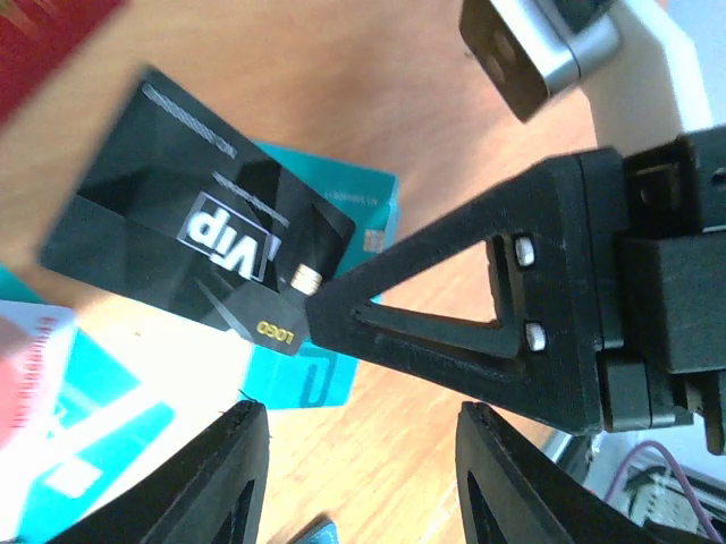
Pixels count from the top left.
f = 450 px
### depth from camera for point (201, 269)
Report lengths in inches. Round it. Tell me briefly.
It's roughly 5 inches from the lens.

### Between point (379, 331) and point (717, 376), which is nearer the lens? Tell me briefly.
Point (717, 376).

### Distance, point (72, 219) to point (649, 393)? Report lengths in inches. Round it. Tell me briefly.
5 inches or so.

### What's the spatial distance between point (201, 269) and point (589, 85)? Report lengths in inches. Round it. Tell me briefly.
Best guess: 5 inches.

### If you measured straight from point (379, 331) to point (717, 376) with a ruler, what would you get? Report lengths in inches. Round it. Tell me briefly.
Around 3 inches.

